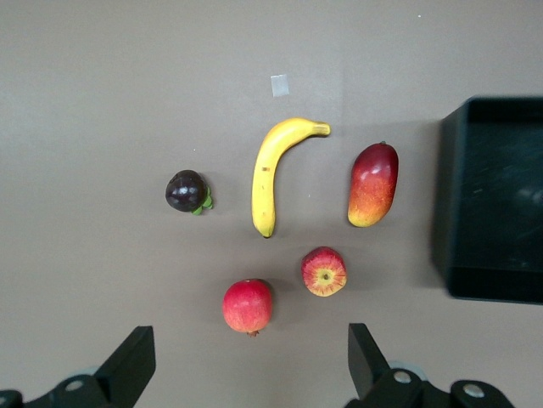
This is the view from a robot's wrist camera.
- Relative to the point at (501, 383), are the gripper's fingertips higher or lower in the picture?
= higher
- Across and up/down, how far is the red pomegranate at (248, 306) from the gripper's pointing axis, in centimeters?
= 2.8 to the left, 10.8 down
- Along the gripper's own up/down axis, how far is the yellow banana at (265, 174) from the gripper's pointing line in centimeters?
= 8.2 up
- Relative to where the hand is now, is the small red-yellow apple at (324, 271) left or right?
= right
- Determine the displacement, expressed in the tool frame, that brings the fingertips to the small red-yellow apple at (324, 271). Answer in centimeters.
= 8.1 to the right, 5.4 down, 29.7 forward
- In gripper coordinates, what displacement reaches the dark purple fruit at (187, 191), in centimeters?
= 11.4 to the left, 5.8 up, 30.9 forward
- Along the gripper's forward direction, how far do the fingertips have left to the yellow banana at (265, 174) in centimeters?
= 31.4
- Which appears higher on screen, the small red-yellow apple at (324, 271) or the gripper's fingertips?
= the small red-yellow apple at (324, 271)
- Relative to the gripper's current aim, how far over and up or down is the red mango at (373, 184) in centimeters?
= 14.3 to the right, 6.8 up
